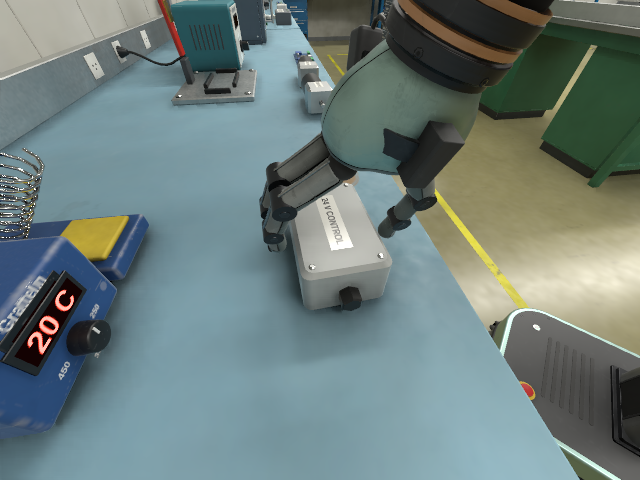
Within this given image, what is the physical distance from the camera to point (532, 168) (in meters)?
2.073

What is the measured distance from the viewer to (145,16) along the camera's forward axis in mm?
1258

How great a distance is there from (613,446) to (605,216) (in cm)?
162.3

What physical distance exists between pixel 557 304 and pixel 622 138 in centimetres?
141.6

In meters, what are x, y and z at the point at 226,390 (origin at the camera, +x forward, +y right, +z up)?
(0.201, -0.072, -0.116)

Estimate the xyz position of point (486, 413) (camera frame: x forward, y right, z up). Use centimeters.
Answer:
(18.9, 12.1, -12.7)

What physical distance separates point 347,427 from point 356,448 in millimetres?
13

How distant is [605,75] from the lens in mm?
1774

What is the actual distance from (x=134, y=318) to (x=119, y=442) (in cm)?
9.9

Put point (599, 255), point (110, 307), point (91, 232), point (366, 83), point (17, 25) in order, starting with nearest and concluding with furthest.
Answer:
1. point (366, 83)
2. point (110, 307)
3. point (91, 232)
4. point (17, 25)
5. point (599, 255)

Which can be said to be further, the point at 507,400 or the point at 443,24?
the point at 507,400

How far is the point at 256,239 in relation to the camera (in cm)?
31.6

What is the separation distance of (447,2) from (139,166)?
0.494 m

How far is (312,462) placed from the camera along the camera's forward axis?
17.1 cm

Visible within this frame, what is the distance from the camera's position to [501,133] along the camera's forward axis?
2.533 meters

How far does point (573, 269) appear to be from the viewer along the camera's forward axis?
53.62 inches

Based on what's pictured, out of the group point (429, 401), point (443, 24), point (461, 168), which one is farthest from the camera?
point (461, 168)

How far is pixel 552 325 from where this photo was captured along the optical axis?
0.881 metres

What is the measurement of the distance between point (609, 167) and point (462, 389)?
2507 mm

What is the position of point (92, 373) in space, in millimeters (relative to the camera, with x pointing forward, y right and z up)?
(210, -184, -108)

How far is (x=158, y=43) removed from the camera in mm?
1176

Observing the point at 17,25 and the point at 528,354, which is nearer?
the point at 17,25
